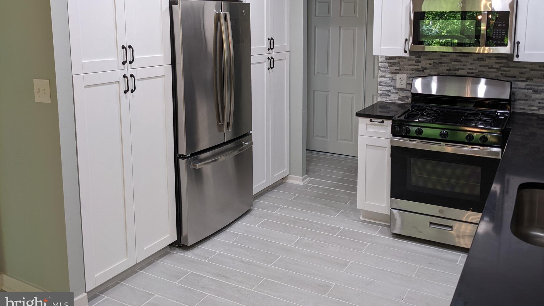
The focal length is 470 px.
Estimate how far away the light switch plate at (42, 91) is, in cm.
251.3
